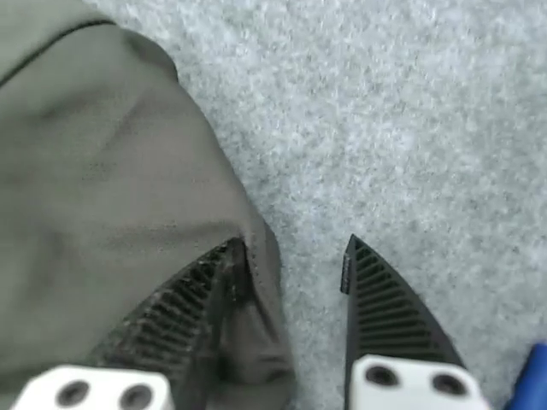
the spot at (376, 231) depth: 141 mm
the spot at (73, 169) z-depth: 124 mm
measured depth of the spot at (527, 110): 142 mm
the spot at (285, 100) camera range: 135 mm
